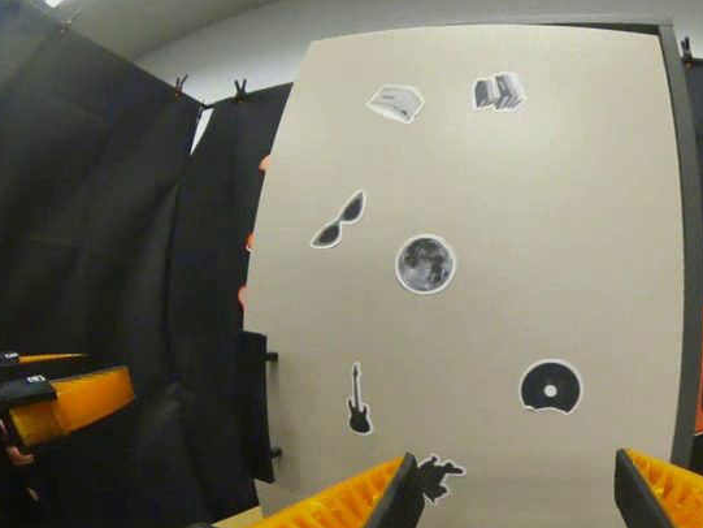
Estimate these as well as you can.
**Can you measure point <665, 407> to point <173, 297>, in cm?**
137.1 centimetres.

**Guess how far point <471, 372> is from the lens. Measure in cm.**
30.3 centimetres.

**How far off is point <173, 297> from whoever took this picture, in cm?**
131.3 centimetres.

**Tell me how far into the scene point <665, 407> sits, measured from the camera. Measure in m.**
0.231 metres.

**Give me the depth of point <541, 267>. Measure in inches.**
11.7 inches.

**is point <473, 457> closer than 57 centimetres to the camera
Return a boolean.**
True

